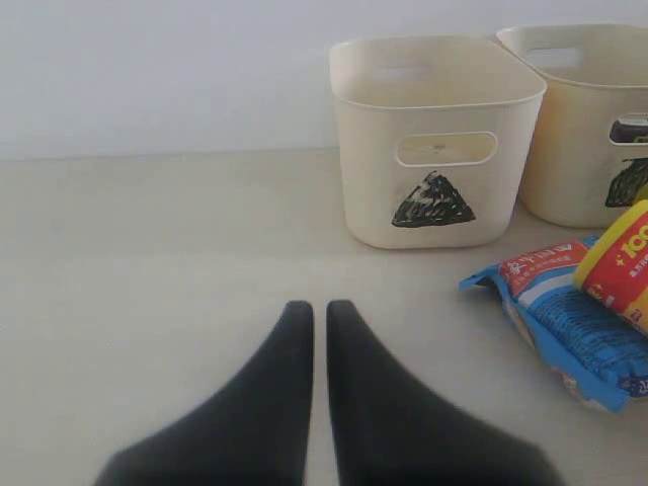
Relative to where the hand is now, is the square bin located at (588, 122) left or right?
right
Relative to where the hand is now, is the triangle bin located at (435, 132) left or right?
right
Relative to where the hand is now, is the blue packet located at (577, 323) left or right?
right
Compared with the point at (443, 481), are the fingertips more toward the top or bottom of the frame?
top
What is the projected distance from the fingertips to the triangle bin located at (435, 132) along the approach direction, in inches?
11.1
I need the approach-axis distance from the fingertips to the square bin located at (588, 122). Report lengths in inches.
12.4
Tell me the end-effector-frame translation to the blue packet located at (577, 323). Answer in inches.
6.1 to the right, 3.8 down, 6.5 forward
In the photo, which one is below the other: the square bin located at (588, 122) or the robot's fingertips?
the robot's fingertips
